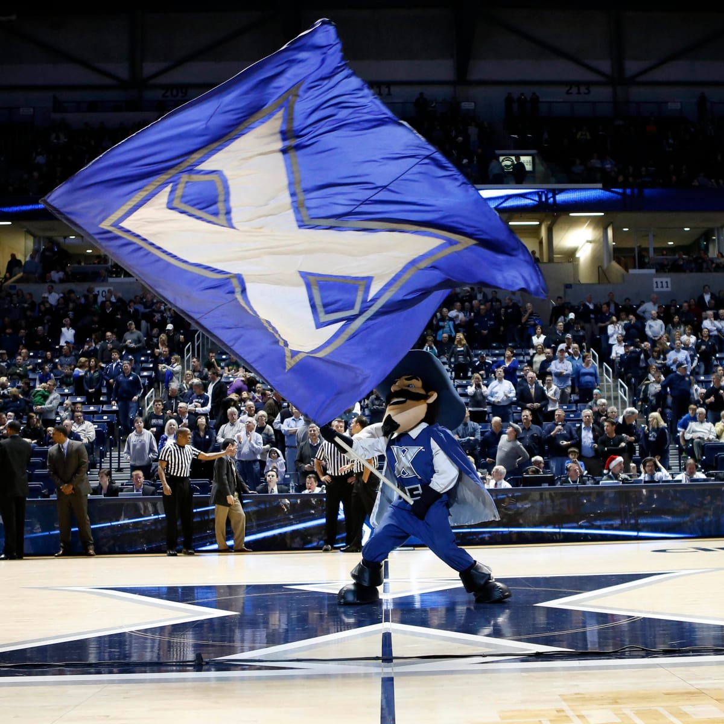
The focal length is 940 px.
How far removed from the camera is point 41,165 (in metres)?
31.5

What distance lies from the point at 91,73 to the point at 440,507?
1232 inches

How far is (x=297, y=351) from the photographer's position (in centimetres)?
608

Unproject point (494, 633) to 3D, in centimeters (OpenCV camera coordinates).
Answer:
(82, 168, 579)

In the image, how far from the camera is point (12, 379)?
20.5 meters

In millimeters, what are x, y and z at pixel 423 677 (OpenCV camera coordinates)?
(309, 1579, 4691)

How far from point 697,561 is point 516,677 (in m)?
6.34

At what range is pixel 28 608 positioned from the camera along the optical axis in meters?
7.52

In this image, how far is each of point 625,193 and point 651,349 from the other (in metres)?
11.0

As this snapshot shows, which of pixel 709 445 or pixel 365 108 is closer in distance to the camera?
pixel 365 108

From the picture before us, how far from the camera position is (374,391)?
1833 cm

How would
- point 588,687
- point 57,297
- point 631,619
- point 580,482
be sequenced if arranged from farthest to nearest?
point 57,297 → point 580,482 → point 631,619 → point 588,687

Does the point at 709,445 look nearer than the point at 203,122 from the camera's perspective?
No

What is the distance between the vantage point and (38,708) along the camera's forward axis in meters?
4.19

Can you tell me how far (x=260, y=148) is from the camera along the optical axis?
670cm

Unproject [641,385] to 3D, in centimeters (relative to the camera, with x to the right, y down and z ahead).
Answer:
(583, 50, 1956)

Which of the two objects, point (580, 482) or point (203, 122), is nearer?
point (203, 122)

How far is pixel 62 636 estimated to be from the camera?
608 cm

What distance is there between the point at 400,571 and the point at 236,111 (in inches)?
214

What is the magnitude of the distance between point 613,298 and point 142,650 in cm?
2335

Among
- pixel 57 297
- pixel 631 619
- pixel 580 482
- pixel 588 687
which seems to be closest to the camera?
pixel 588 687

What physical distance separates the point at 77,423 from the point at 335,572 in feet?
28.2

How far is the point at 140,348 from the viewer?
22.0 meters
